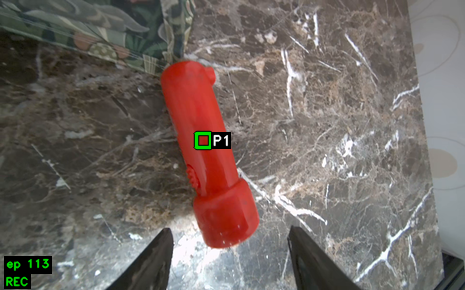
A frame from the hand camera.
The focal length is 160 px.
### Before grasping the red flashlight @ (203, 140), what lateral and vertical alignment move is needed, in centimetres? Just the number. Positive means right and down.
(-1.8, -4.1)

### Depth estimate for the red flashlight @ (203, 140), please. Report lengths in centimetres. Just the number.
11.1

